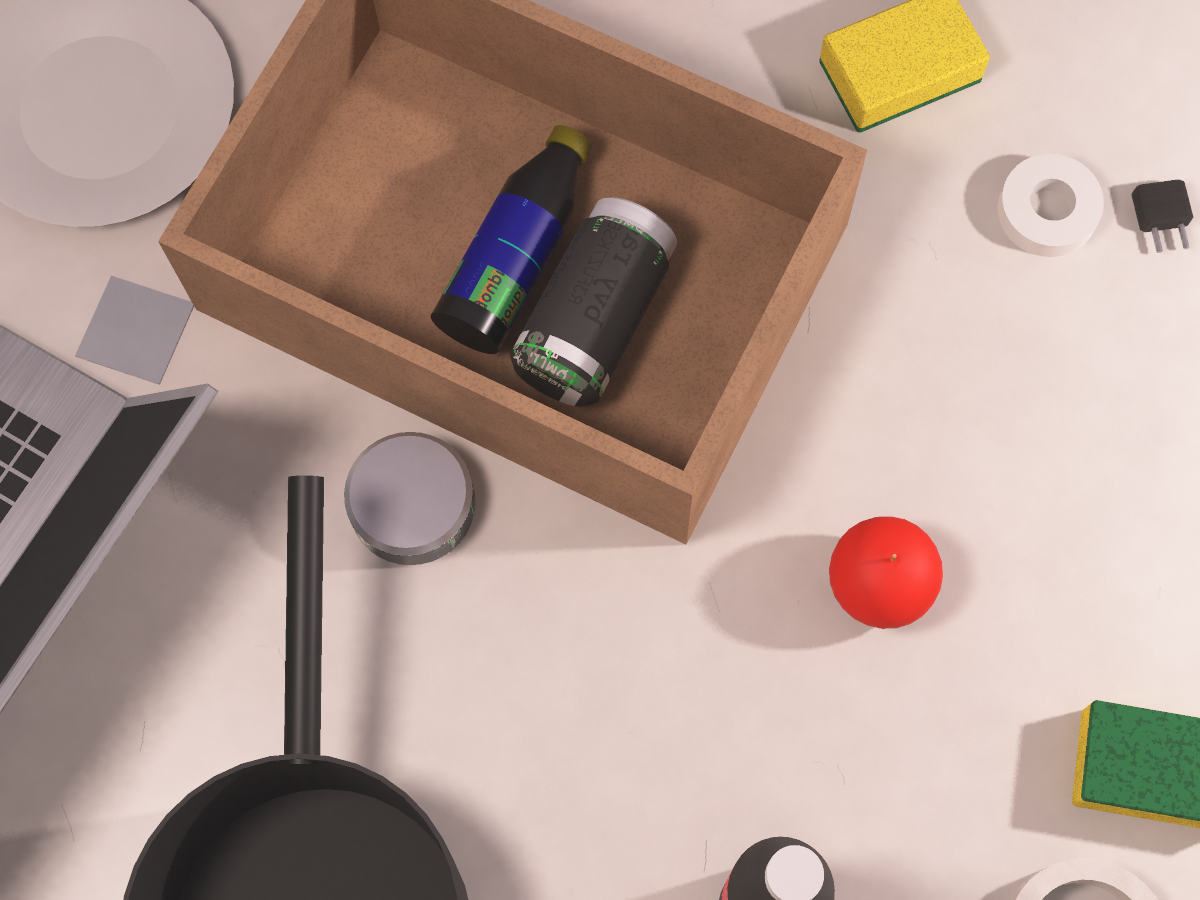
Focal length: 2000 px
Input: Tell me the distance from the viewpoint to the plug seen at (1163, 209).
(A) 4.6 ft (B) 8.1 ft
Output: A
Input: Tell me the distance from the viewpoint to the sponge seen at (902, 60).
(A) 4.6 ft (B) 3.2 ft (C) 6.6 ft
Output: A
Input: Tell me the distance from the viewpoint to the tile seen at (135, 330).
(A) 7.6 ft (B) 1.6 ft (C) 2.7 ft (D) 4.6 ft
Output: D
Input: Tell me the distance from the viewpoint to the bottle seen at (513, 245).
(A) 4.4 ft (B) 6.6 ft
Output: A
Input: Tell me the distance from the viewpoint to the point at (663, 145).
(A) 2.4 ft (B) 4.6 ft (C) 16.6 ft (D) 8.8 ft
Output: B
